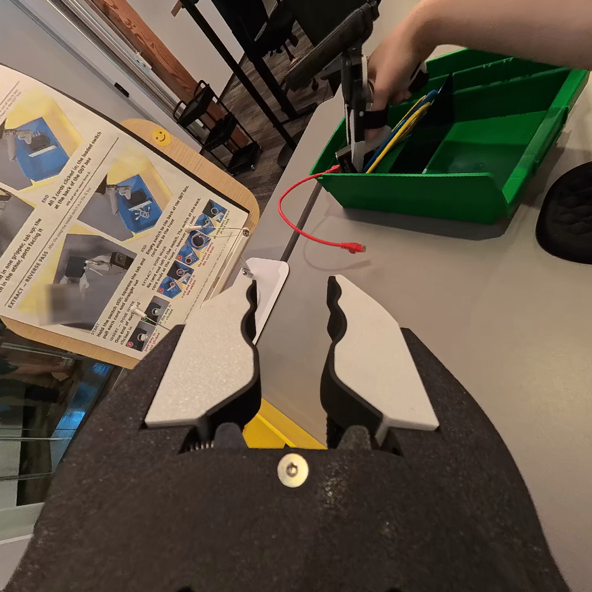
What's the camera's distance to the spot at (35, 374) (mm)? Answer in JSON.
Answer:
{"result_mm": 3333}
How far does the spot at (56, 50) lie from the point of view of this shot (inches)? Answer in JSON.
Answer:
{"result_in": 104.7}
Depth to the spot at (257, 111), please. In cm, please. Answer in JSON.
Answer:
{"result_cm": 315.4}
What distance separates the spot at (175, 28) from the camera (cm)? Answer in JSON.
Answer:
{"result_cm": 378.5}
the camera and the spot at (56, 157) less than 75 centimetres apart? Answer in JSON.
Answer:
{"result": true}
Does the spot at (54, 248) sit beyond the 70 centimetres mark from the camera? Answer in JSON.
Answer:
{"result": false}
